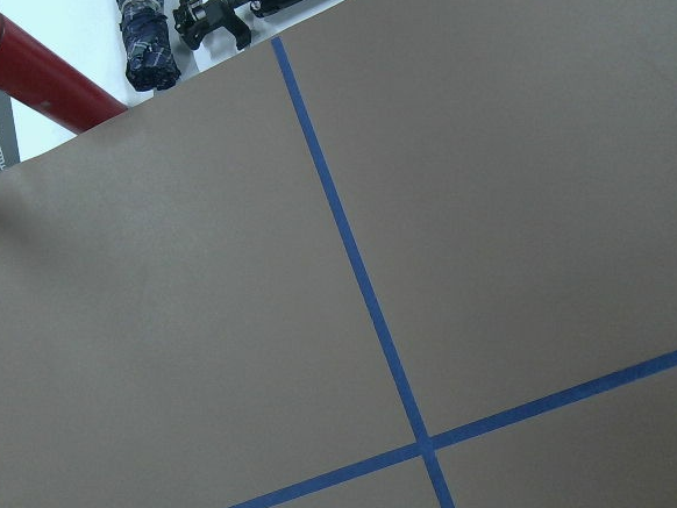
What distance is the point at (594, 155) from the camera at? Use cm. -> ~42.4 cm
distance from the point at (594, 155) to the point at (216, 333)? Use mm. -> ~346 mm
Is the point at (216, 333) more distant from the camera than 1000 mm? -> no
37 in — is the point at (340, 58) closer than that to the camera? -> yes
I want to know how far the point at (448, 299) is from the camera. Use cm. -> ~43.0 cm
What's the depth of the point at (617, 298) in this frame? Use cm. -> ~39.8 cm
